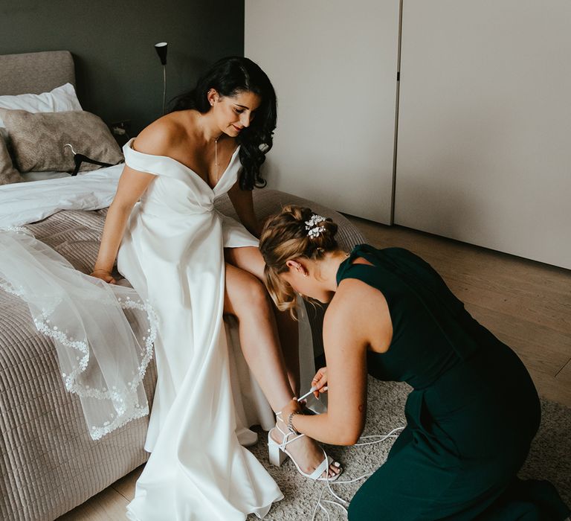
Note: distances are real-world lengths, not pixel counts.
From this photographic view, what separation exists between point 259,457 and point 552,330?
58.3 inches

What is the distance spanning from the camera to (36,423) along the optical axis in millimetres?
1464

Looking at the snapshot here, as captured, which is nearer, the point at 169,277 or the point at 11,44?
the point at 169,277

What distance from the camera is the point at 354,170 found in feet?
12.8

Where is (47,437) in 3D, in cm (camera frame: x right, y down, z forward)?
(-59, 44, 149)

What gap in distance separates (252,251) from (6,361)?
2.76 feet

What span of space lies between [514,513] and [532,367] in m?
1.11

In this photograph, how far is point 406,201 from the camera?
12.1 ft

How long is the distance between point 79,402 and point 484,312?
6.20ft

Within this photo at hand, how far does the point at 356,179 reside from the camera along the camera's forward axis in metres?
3.89

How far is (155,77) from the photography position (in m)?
3.93

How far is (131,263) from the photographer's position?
1.89 metres

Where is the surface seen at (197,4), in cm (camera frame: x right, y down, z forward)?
(-59, -171, 400)

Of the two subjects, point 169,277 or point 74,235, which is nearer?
point 169,277

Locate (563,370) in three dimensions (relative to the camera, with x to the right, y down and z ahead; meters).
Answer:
(1.08, 0.43, 2.33)

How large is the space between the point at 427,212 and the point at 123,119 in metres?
2.01

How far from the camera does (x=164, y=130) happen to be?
1895mm

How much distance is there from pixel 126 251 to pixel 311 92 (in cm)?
241

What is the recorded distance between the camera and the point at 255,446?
1.92 m

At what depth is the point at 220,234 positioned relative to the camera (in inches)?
76.7

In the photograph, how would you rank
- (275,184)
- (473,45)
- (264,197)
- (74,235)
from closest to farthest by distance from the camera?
(74,235), (264,197), (473,45), (275,184)

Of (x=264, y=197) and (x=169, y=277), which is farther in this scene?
(x=264, y=197)

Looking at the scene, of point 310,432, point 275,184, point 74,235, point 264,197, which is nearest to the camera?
point 310,432
